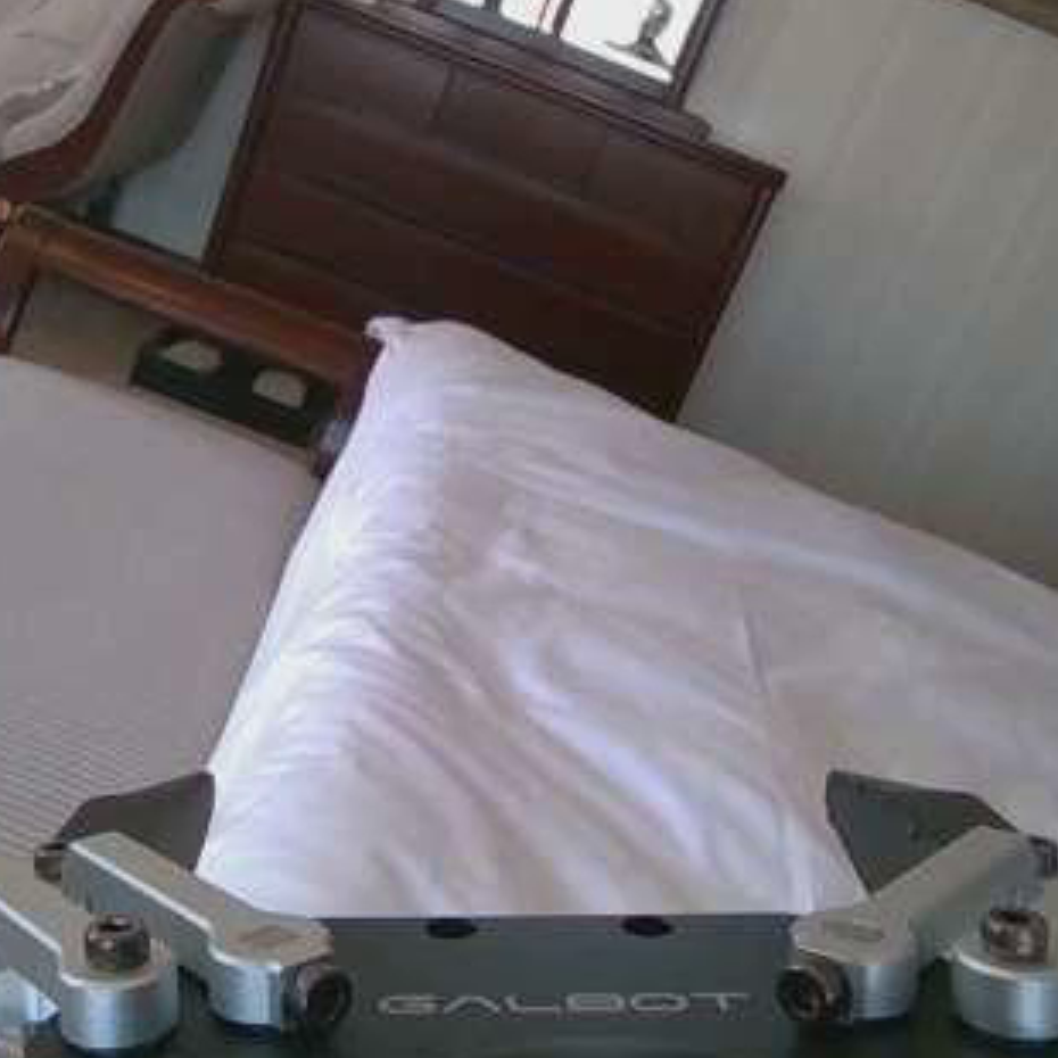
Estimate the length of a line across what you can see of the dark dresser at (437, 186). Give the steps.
Physical size ≈ 113.6 cm
Edge pixels: (251, 124), (733, 285)
Apparent size = √((733 - 251)² + (285 - 124)²) = 508 px
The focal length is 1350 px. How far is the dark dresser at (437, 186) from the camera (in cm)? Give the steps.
Distance = focal length · physical size / apparent size = 1350 · 113.6 / 508 = 301.9 cm
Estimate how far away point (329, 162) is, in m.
3.001
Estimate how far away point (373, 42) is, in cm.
291.0
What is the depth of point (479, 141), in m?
2.964
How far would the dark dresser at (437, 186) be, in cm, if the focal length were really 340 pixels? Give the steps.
Distance = focal length · physical size / apparent size = 340 · 113.6 / 508 = 76.0 cm
